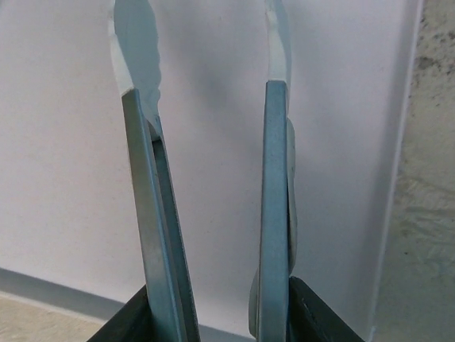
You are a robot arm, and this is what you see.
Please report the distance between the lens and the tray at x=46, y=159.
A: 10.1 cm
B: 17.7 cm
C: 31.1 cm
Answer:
B
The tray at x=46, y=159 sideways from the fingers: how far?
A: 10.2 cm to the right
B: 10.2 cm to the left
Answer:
B
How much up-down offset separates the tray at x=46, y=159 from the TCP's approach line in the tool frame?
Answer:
0.6 cm up.
